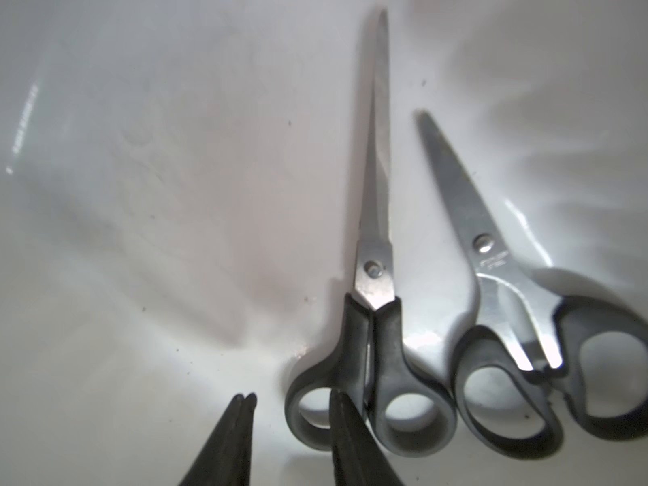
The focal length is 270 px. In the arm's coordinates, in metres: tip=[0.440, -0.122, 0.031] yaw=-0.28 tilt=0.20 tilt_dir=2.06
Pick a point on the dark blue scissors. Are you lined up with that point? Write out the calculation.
Dark blue scissors: at (568, 319)
Where the gripper would land: (298, 374)
Error right in the image ≈ 0.084 m
Error up in the image ≈ 0.033 m
Image right, in the arm's axes = (cos(yaw), sin(yaw)) = (cos(-0.28), sin(-0.28)) = (0.961, -0.276)
Image up, in the arm's axes = (-sin(yaw), cos(yaw)) = (0.276, 0.961)
Move = error right × image right + error up × image up = 0.084 × (0.961, -0.276) + 0.033 × (0.276, 0.961) = (0.090, 0.009) m
Goal = tip + move = (0.440, -0.122) + (0.090, 0.009) = (0.530, -0.113) m
Distance to move = √(0.090² + 0.009²) = 0.090 m
Lined up (within 0.02 m)? 0.090 ≥ 0.02, so no
